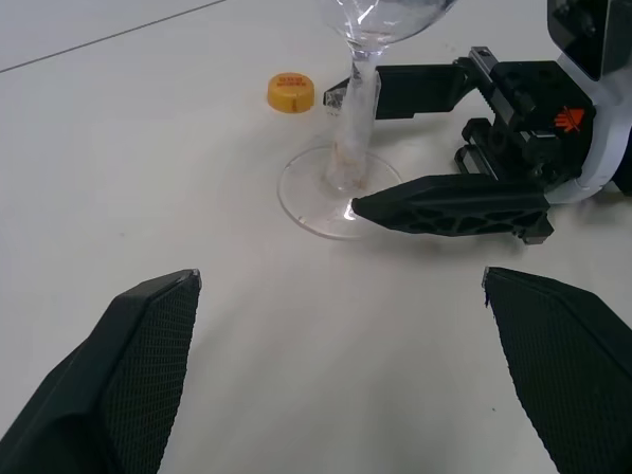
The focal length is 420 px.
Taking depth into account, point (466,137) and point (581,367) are 18 centimetres apart.
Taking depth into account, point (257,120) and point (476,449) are 20 centimetres apart.
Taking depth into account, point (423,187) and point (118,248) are 14 centimetres apart.
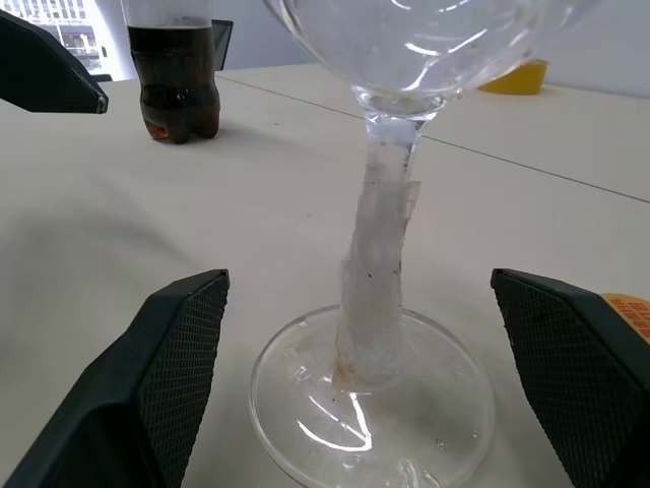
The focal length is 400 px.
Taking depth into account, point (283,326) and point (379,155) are 8 centimetres apart.
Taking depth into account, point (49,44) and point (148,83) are 17 centimetres apart.
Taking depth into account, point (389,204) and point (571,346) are 4 centimetres apart.
